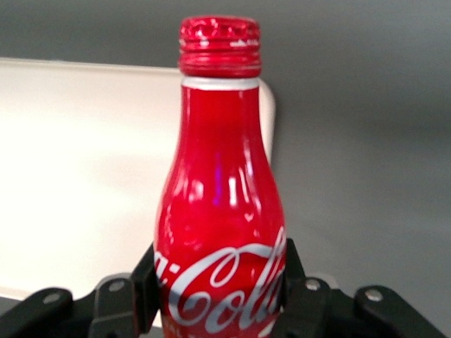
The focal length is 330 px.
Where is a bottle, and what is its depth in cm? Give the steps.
Position in the image: (219, 243)
Edges: (166, 181), (274, 181)
Apparent size = 274 - 166 = 108 px
Actual size ≈ 4.0 cm
Depth = focal length * actual size / apparent size = 330 * 4.0 / 108 = 12.2 cm
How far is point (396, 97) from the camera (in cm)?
30.9
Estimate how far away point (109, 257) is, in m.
0.356
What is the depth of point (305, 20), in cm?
31.9
